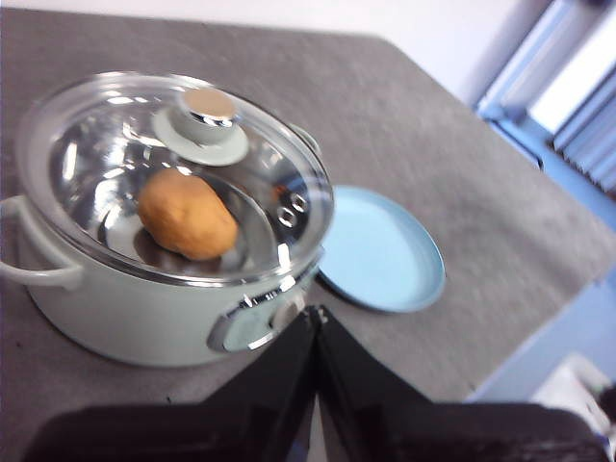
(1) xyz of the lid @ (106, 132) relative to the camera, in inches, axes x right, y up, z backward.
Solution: (-7.1, 3.4, -14.9)
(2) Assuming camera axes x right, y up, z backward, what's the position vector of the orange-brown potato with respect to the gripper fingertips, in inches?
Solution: (-4.1, 1.5, -8.8)
